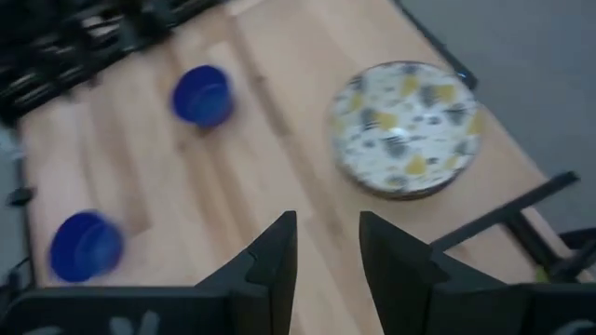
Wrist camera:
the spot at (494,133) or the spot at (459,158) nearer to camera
The spot at (459,158).
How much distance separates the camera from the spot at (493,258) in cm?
Roughly 40.4 cm from the viewpoint.
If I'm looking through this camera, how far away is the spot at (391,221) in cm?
Maybe 44.9 cm.
